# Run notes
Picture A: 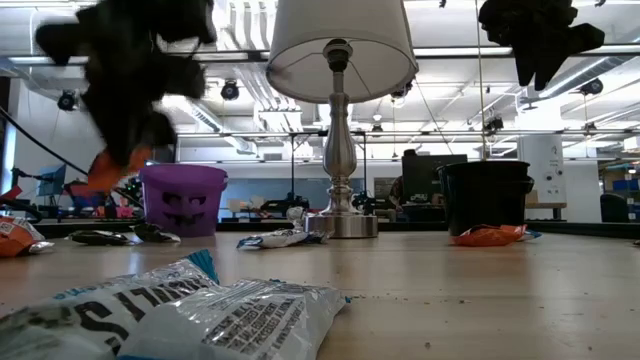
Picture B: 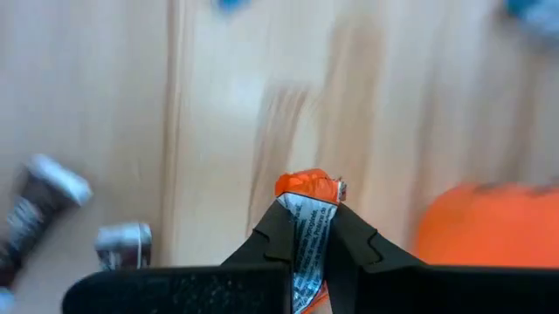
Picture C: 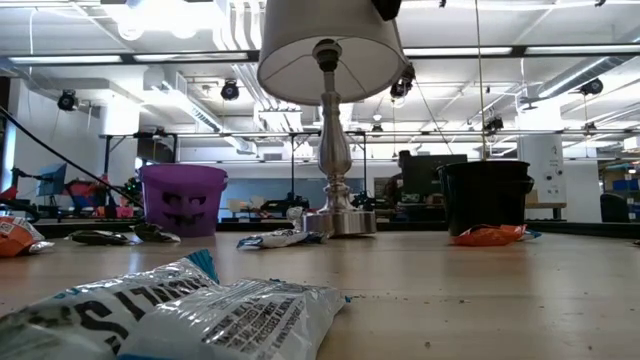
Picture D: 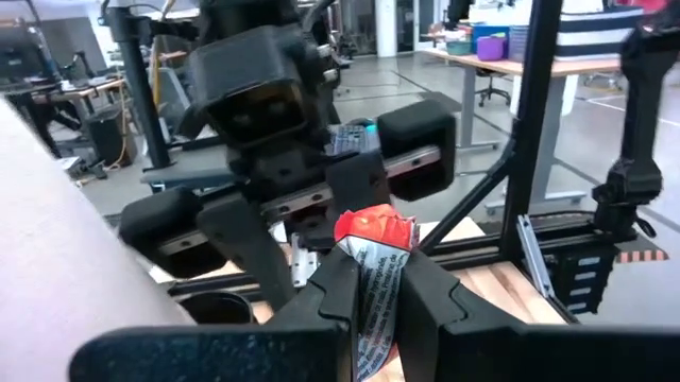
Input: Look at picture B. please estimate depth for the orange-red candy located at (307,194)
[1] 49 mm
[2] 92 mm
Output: [2] 92 mm
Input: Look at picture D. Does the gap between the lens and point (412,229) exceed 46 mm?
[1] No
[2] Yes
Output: [2] Yes
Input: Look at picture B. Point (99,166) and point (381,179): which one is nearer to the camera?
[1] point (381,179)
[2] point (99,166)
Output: [2] point (99,166)
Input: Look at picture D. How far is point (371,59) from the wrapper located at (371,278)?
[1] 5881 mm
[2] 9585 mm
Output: [1] 5881 mm
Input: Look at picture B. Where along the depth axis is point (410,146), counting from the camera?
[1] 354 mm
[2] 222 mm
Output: [2] 222 mm
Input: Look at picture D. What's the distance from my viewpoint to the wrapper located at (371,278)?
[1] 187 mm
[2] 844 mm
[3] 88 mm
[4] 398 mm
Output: [3] 88 mm
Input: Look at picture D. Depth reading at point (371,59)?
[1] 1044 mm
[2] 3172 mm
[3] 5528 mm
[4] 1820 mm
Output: [3] 5528 mm
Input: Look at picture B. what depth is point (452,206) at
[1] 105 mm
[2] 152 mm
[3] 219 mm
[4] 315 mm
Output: [3] 219 mm
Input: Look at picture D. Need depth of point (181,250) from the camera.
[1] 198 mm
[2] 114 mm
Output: [1] 198 mm
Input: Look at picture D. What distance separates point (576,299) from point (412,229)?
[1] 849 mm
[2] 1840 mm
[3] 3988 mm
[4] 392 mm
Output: [1] 849 mm
